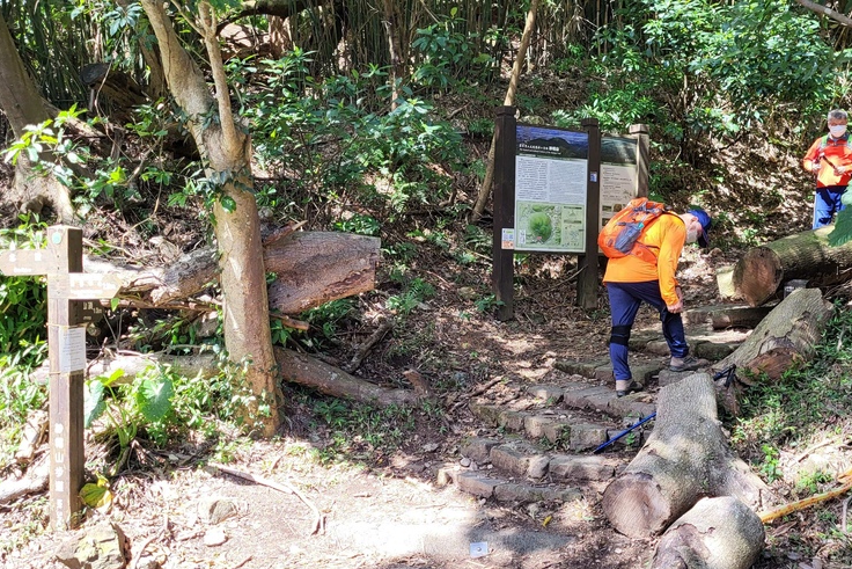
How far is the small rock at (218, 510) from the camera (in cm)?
526.6
